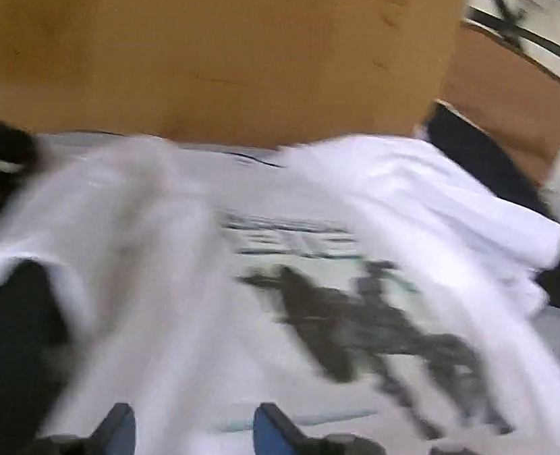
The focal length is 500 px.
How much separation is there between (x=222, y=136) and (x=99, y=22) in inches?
7.53

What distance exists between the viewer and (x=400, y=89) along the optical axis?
614 mm

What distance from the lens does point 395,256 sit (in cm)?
42.6

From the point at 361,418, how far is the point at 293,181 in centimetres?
29.2

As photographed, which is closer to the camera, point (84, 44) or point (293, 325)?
point (293, 325)

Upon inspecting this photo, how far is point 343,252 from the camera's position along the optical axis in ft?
1.362

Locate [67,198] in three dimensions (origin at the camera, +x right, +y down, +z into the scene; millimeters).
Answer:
(-129, -20, 293)

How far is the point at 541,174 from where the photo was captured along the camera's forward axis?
2.620 feet

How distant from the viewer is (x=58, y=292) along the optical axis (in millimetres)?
223

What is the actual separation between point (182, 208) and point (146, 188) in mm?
34

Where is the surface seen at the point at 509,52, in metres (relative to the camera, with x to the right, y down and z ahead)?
(0.331, -0.254, 0.639)

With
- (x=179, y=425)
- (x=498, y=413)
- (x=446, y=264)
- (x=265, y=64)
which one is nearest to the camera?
(x=179, y=425)

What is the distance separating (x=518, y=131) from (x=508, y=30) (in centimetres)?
16.5

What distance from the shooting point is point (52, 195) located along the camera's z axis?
0.966 ft

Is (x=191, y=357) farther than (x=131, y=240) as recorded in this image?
No

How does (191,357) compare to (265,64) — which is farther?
(265,64)

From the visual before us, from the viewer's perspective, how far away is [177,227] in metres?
0.360

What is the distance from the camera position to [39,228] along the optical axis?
246 millimetres

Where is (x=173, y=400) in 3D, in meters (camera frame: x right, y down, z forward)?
(-0.052, 0.085, 0.235)

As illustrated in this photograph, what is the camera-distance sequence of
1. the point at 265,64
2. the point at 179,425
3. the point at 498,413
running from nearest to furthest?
the point at 179,425 → the point at 498,413 → the point at 265,64

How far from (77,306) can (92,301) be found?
1.4 cm

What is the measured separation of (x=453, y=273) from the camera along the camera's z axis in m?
0.412

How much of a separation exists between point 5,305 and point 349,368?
0.199 metres
